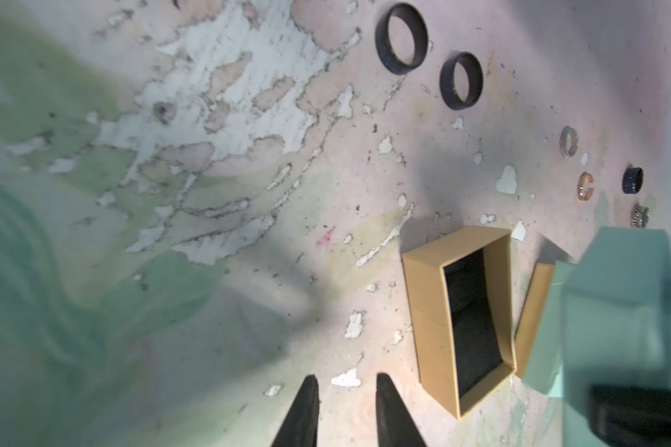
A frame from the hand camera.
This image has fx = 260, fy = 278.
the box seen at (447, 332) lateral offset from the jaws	4.4 cm right
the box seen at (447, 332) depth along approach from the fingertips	2.1 cm
